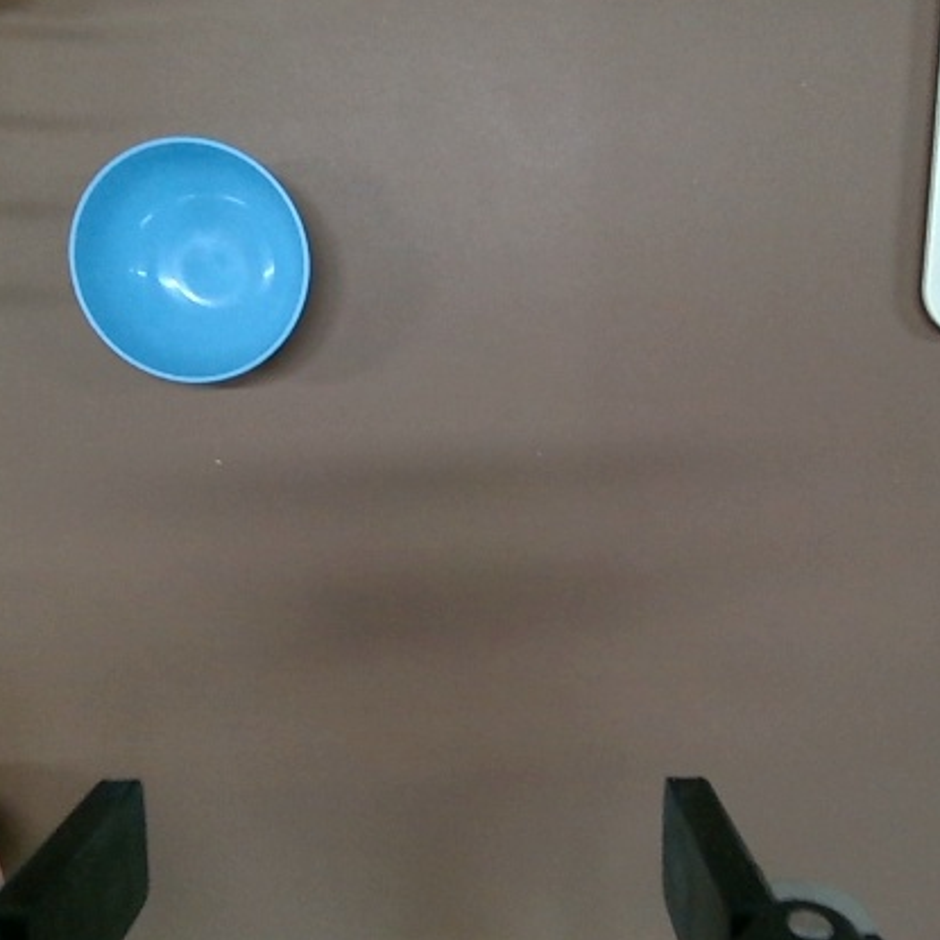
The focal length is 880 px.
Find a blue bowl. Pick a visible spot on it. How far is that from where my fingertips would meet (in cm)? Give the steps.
Where the fingertips would meet: at (407, 796), depth ~ 16.4 cm
Blue bowl: at (186, 241), depth ~ 51.9 cm
Ahead = object depth - fingertip depth = 51.9 - 16.4 = 35.5 cm
Right of the fingertips ~ -15.3 cm
Down from the fingertips ~ -19.5 cm
Total distance = sqrt(ahead**2 + right**2 + down**2) = sqrt(35.5**2 + (-15.3)**2 + (-19.5)**2) = 43.3 cm
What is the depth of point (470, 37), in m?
0.512
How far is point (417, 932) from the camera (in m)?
0.632
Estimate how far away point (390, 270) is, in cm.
53.8
